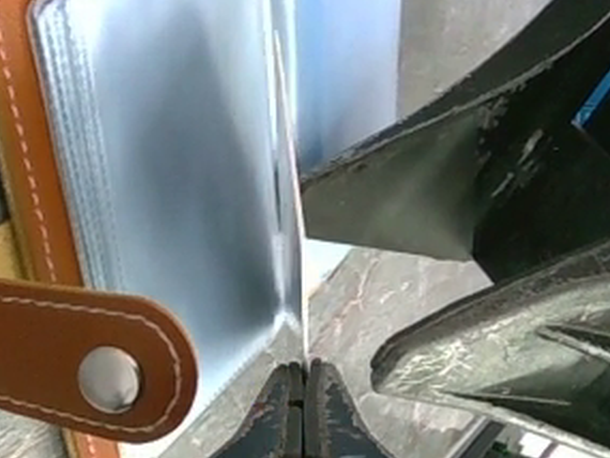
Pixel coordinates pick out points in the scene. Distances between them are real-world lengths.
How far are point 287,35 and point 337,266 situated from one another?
0.09 meters

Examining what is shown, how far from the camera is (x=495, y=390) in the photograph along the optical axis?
0.587 feet

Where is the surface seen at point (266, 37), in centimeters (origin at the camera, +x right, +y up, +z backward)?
(-0.8, 4.1, -18.5)

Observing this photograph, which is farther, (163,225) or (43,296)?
(163,225)

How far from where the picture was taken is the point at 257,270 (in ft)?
0.66

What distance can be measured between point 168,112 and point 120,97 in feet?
0.05

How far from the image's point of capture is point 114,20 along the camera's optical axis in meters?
0.14

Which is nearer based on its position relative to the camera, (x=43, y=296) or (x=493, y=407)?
(x=43, y=296)

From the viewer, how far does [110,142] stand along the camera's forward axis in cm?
14.5

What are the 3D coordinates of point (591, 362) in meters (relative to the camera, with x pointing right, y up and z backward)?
(0.065, -0.030, -0.187)

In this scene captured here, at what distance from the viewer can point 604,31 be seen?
0.21 m

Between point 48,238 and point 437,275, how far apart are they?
246 millimetres

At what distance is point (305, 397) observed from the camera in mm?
127

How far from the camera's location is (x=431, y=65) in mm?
307

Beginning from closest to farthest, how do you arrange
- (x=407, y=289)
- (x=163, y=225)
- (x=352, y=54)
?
1. (x=163, y=225)
2. (x=352, y=54)
3. (x=407, y=289)

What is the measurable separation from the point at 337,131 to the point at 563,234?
69 mm

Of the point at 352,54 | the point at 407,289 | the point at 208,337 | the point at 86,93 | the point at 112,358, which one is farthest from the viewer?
the point at 407,289

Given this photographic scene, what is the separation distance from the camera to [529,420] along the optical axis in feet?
0.60

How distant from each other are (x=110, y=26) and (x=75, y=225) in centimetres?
3.3

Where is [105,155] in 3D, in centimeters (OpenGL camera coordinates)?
(-3.4, 1.2, -14.5)

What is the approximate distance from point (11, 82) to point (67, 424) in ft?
0.17

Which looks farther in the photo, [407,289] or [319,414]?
[407,289]

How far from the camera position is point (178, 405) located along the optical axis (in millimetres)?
114
